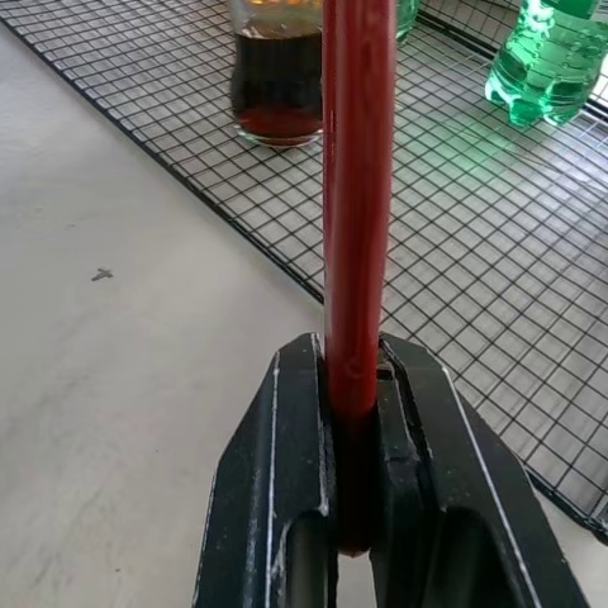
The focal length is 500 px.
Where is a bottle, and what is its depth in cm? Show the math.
Location: (546, 69)
Endpoints: (517, 26), (598, 73)
Apparent span = √((598 - 517)² + (73 - 26)²) = 94 px
True span ≈ 5.0 cm
Distance = focal length × true span / apparent span = 500 × 5.0 / 94 = 26.6 cm
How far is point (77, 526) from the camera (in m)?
0.152
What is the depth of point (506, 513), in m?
0.057
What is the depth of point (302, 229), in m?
0.232
